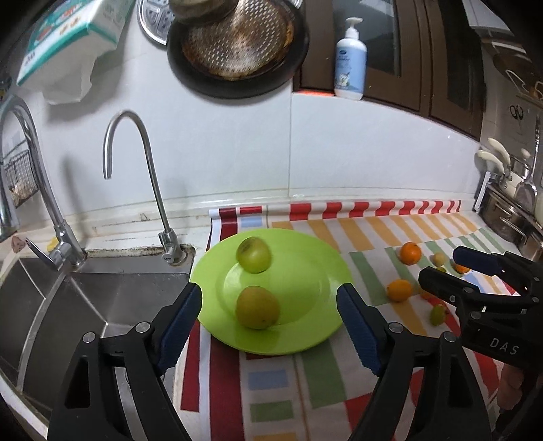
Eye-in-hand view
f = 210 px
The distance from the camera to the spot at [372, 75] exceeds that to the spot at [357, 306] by 24.4cm.
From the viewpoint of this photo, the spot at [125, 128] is 28.6cm away.
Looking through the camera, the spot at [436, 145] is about 37.1cm away.
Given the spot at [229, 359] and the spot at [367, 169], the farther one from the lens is the spot at [367, 169].
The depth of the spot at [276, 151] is 36.0cm.
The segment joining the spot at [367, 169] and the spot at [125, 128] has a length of 49.5cm.
